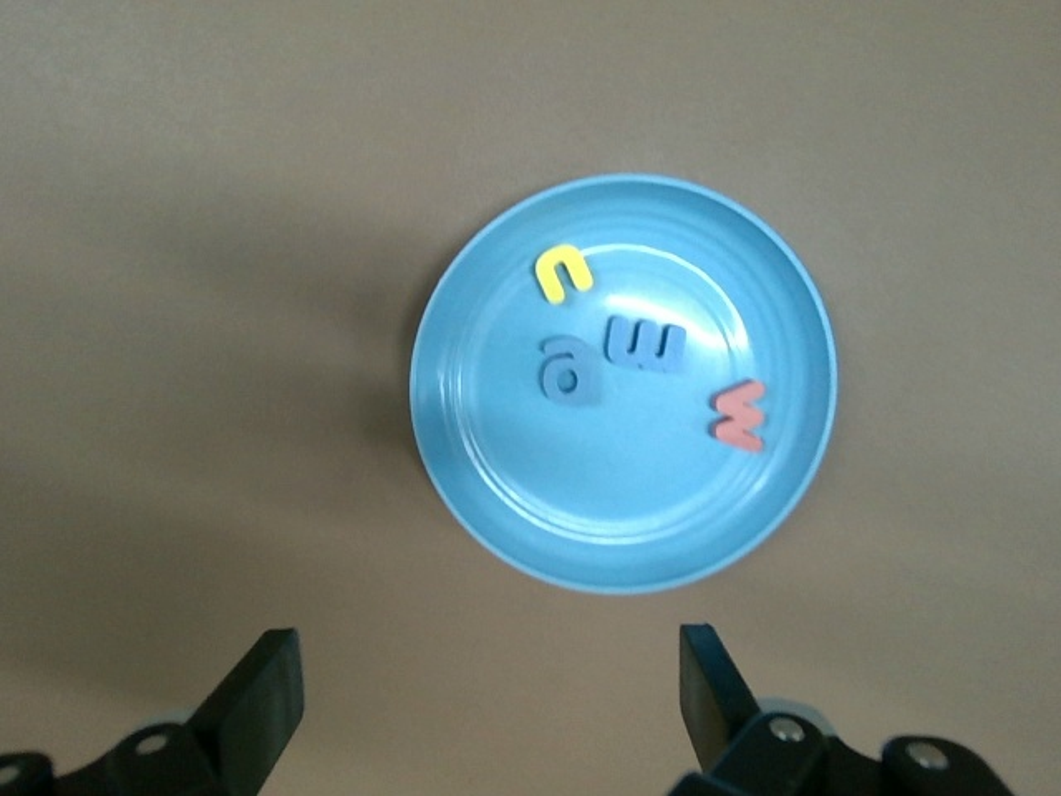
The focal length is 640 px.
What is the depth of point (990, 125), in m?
0.293
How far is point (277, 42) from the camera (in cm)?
28.9
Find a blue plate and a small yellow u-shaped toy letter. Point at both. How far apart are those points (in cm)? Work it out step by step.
Blue plate: pixel (624, 380), depth ≈ 31.3 cm
Small yellow u-shaped toy letter: pixel (566, 256), depth ≈ 29.6 cm
Gap across the image ≈ 6.4 cm
Depth gap = 31.3 - 29.6 = 1.7 cm
Total distance = √(gap across the image² + depth gap²) = √(6.4² + 1.7²) = 6.6 cm
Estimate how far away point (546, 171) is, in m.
0.299
